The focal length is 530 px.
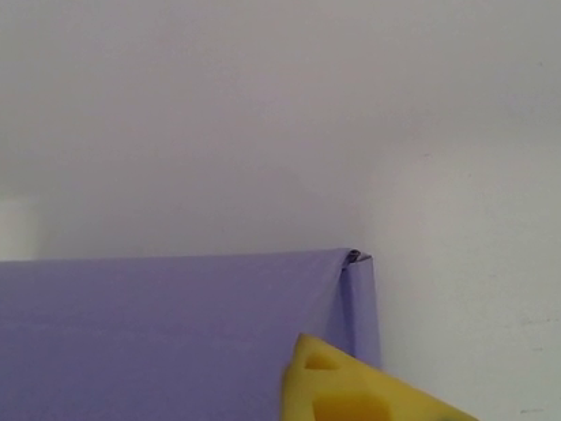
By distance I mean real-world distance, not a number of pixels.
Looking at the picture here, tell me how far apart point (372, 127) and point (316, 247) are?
58mm

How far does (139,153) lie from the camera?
24.3 cm

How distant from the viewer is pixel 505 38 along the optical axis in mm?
232

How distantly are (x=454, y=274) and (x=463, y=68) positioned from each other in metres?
0.089

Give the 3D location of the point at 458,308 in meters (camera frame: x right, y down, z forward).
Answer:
(0.070, 0.039, 0.217)

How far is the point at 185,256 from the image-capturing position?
0.762 ft

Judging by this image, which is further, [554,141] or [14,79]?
[14,79]

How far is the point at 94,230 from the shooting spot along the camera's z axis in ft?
0.784

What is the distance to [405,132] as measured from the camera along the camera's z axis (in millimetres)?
230

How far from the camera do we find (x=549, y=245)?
217 millimetres

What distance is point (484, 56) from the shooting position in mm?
232

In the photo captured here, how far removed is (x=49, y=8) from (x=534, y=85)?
0.772 feet

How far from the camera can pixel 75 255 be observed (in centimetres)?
23.8

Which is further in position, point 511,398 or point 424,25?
point 424,25

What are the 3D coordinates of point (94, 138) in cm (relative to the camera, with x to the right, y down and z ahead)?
(-8.8, -3.4, 24.6)

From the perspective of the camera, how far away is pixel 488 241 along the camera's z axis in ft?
0.721

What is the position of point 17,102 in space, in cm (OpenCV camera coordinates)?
(-13.0, -5.3, 25.4)

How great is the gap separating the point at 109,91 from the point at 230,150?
0.068 m

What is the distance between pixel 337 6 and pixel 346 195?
0.090 m

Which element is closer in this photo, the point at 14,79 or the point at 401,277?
the point at 401,277

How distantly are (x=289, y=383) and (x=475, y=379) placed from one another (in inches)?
6.30
